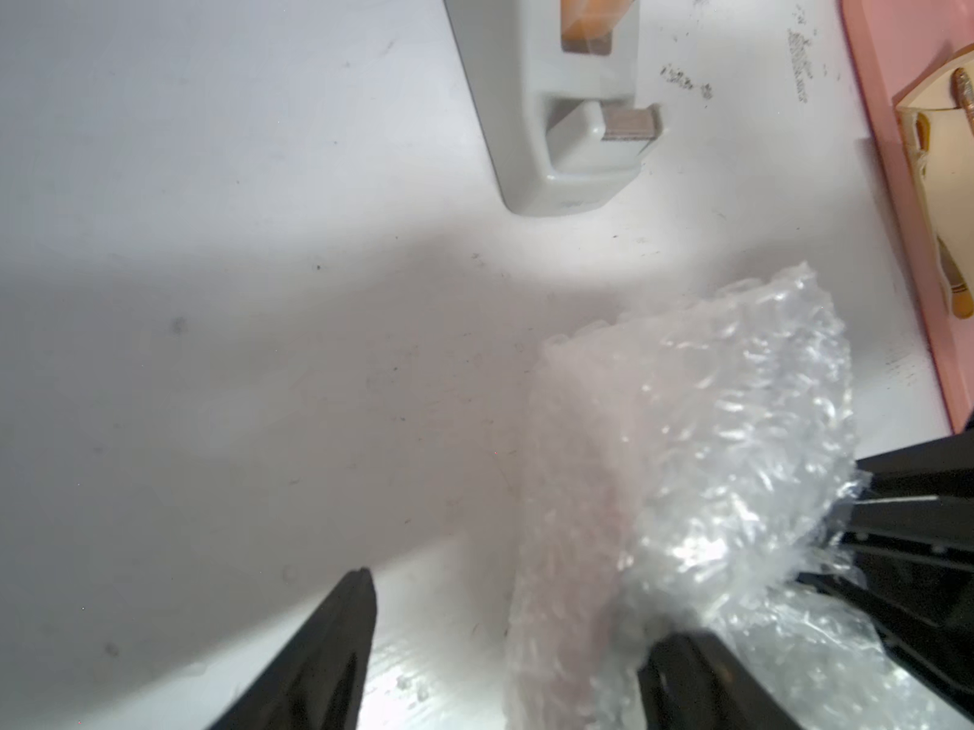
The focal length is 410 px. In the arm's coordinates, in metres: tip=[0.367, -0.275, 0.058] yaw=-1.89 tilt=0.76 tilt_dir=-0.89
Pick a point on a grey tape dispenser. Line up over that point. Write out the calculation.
Grey tape dispenser: at (564, 126)
Spot straight below the gripper: (441, 543)
Offset right in the picture ≈ 0.025 m
Offset up in the picture ≈ 0.122 m
Picture right, in the arm's axes = (cos(yaw), sin(yaw)) = (cos(-1.89), sin(-1.89)) = (-0.314, -0.949)
Picture up, in the arm's axes = (-sin(yaw), cos(yaw)) = (0.949, -0.314)
Move = offset right × picture right + offset up × picture up = 0.025 × (-0.314, -0.949) + 0.122 × (0.949, -0.314) = (0.108, -0.062) m
Goal = tip + move = (0.367, -0.275) + (0.108, -0.062) = (0.475, -0.337) m
Distance to move = √(0.108² + (-0.062)²) = 0.125 m
Lined up before the move (within 0.02 m)? 0.125 ≥ 0.02, so no
